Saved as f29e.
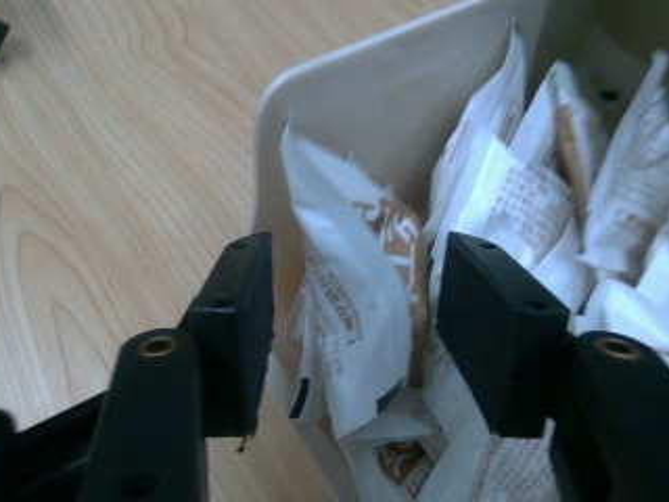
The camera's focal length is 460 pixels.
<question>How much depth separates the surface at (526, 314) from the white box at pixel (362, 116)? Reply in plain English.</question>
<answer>Compared with the surface at (526, 314), the white box at pixel (362, 116) is farther from the lens by 4.1 cm.</answer>
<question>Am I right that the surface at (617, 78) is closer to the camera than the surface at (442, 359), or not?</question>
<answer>no</answer>
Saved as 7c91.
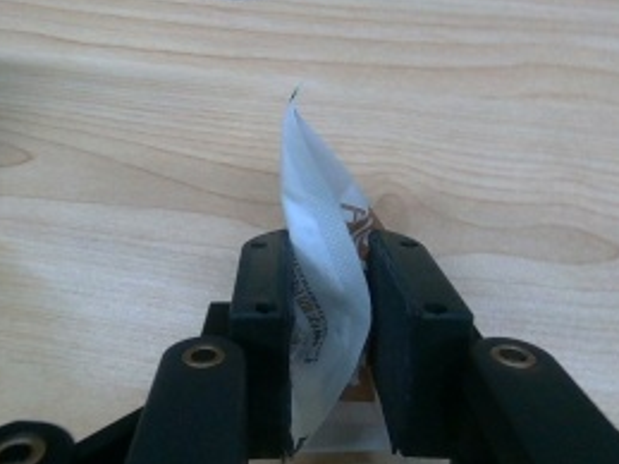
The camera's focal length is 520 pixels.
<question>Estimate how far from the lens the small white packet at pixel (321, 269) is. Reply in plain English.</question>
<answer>From the viewpoint of this photo, the small white packet at pixel (321, 269) is 9.7 cm away.</answer>
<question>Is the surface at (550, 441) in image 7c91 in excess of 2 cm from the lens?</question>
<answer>yes</answer>
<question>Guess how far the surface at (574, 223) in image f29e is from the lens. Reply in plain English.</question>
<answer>The surface at (574, 223) in image f29e sits 11.7 cm from the camera.</answer>
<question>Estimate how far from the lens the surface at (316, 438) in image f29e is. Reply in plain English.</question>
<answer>Measured from the camera, the surface at (316, 438) in image f29e is 11.1 cm away.</answer>
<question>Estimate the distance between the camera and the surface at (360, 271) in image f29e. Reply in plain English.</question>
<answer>The distance from the camera to the surface at (360, 271) in image f29e is 9.5 cm.</answer>
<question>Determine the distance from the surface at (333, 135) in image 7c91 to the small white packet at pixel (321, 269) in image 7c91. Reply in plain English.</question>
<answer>The actual distance between the surface at (333, 135) in image 7c91 and the small white packet at pixel (321, 269) in image 7c91 is close to 6.7 cm.</answer>
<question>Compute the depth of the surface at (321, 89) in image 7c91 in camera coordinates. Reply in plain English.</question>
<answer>The z-distance from the camera to the surface at (321, 89) in image 7c91 is 16.3 cm.</answer>
